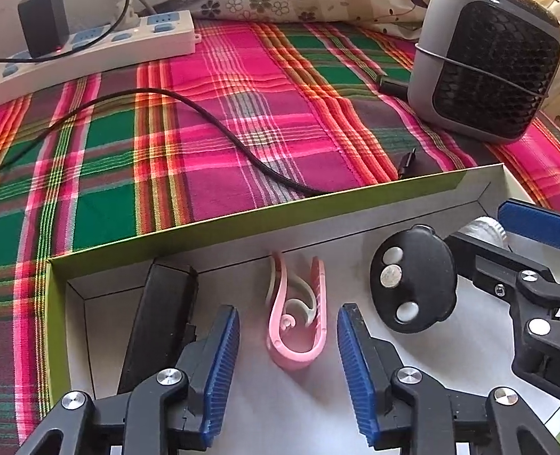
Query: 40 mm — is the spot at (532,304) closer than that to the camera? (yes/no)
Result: no
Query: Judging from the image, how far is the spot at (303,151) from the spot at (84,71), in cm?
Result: 22.4 cm
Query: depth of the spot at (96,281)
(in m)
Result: 0.120 m
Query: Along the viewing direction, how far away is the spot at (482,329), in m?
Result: 0.138 m
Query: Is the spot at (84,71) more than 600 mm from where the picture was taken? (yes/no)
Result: no
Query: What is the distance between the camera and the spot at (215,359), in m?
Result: 0.086 m
